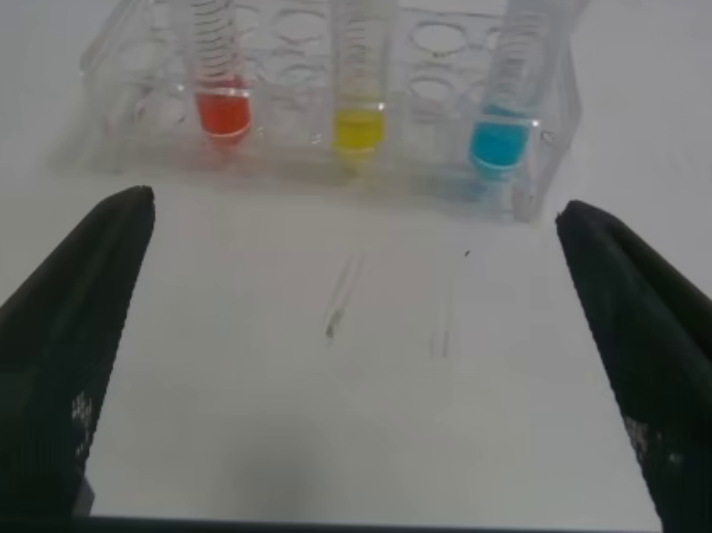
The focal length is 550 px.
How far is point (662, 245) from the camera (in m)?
0.288
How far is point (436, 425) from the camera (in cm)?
23.3
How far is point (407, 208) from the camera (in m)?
0.302
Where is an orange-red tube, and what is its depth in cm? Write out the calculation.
Location: (208, 44)
Edges: (176, 49), (238, 37)
Size in pixels = sqrt((238 - 176)**2 + (49 - 37)**2) = 63 px
Physical size ~ 3.0 cm
Distance = focal length * physical size / size in pixels = 550 * 3.0 / 63 = 26.2 cm
